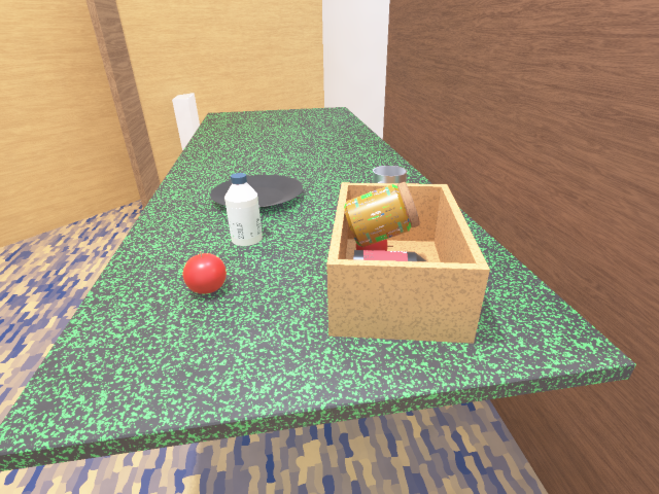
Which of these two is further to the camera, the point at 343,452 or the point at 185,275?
the point at 343,452

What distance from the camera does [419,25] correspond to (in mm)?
1635

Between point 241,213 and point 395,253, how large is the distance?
0.318 metres

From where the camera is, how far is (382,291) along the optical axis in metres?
0.501

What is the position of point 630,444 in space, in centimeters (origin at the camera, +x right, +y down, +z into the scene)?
(61.1, 40.0, 78.1)

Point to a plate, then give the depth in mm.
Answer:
(265,188), 1054 mm

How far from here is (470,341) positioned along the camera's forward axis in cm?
52.8

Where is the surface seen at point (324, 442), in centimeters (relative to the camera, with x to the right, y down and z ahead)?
(-1.4, 60.9, 120.3)

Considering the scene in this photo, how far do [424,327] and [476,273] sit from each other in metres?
0.105

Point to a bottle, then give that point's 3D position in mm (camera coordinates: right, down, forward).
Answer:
[243, 212], at (-167, -67, 747)

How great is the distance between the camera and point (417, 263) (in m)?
0.485

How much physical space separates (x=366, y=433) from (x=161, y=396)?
0.927m

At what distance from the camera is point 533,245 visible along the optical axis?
1025mm

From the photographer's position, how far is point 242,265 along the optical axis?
2.355 feet

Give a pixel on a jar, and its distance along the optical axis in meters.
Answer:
(381, 214), 0.596 meters

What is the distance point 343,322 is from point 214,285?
22.4 centimetres

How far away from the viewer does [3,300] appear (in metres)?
1.883

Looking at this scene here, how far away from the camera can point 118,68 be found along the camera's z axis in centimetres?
238.2

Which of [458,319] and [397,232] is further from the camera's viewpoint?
[397,232]

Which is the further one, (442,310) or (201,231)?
(201,231)
